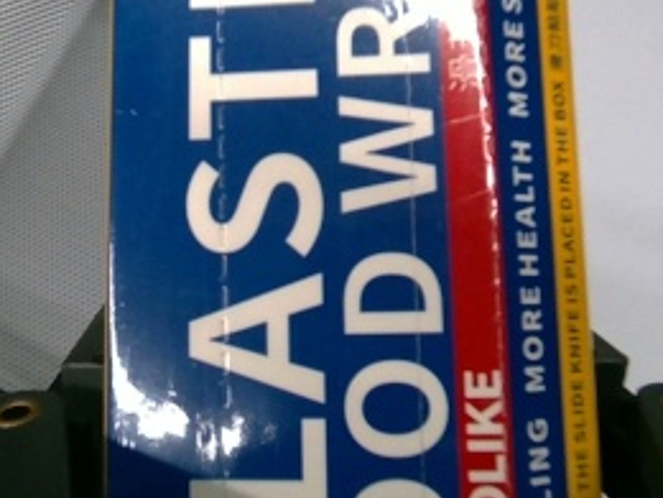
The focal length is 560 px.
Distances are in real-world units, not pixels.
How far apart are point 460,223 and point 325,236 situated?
0.017 metres

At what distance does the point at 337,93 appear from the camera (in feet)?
0.231

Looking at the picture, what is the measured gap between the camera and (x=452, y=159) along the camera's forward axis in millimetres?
70

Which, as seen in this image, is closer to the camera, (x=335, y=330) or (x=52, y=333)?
(x=335, y=330)

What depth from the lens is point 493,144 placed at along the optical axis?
7.1 centimetres

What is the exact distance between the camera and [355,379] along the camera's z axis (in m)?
0.067

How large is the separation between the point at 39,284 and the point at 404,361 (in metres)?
0.292

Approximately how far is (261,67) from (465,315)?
0.131 feet

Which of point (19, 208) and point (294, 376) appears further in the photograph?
point (19, 208)

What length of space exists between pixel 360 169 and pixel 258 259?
1.7 cm

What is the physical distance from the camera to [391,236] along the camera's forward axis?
6.9 cm

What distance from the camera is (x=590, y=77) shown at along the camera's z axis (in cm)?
32.4

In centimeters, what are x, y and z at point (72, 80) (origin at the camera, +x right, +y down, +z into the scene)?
(-16.6, -10.8, 34.3)

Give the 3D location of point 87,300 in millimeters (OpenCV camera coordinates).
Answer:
(-137, 28, 297)

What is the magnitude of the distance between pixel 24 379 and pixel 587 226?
0.308m

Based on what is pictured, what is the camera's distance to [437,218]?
69 millimetres

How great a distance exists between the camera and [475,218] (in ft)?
0.229

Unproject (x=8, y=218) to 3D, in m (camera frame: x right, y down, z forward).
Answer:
(-0.194, -0.019, 0.314)

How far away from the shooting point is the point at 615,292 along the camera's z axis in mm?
287

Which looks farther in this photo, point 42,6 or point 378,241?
point 42,6

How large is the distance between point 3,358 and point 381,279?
0.959 ft
